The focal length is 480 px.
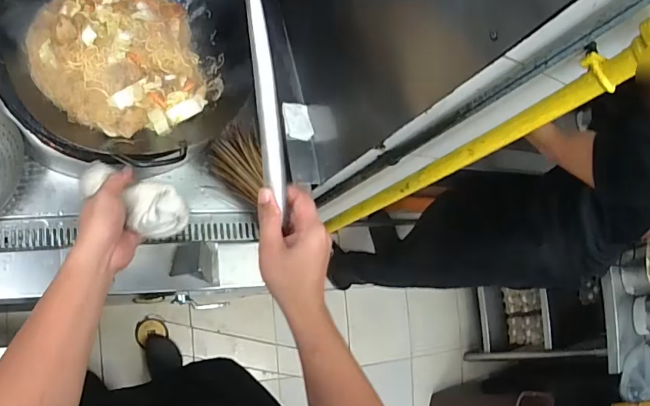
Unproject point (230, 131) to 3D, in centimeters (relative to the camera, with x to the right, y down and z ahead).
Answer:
(-16.2, -12.8, 82.0)

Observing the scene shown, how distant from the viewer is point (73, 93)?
664mm

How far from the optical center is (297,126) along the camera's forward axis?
2.963ft

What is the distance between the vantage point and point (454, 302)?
1.924 m

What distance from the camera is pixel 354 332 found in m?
1.630

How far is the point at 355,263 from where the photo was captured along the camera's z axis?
1673 millimetres

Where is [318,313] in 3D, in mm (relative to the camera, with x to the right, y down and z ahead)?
(-5, 115, 489)

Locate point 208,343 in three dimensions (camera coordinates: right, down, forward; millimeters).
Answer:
(-363, 448, 1429)

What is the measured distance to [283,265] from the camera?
483 mm

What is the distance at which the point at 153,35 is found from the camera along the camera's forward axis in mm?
741

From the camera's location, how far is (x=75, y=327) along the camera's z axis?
0.404 metres

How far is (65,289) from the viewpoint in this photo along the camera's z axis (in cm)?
40.9
